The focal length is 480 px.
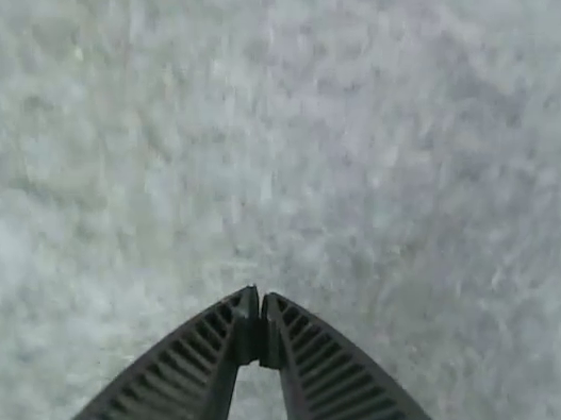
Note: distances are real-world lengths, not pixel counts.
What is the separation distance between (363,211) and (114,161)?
0.084 meters

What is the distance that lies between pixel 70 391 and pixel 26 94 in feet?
0.323

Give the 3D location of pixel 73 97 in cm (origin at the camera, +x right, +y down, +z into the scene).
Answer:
(-7.0, -3.8, 16.5)

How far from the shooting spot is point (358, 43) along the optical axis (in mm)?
172

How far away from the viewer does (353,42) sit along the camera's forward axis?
0.172m

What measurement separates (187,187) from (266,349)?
0.064m

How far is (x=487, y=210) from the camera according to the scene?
16.0 centimetres

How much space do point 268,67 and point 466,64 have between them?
2.73 inches

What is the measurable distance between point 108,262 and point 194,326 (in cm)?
5.7

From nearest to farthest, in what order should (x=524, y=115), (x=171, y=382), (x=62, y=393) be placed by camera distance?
(x=171, y=382), (x=62, y=393), (x=524, y=115)

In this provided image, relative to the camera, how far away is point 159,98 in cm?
16.6

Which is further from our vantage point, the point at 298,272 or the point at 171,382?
the point at 298,272

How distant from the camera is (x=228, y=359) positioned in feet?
0.347

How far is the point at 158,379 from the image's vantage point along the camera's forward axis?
9.3 cm

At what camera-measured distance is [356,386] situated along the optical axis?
93 mm

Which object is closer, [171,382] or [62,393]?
[171,382]

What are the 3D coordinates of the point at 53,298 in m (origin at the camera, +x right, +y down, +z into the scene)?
(-0.070, 0.027, 0.151)

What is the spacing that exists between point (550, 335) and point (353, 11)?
12.8 cm

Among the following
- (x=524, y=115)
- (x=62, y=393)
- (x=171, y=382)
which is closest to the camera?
(x=171, y=382)

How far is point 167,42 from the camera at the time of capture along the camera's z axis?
0.559ft

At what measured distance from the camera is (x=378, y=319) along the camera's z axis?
0.498 ft

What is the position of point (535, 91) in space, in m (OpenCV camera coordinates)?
(0.089, -0.041, 0.170)

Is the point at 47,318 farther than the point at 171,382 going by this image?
Yes
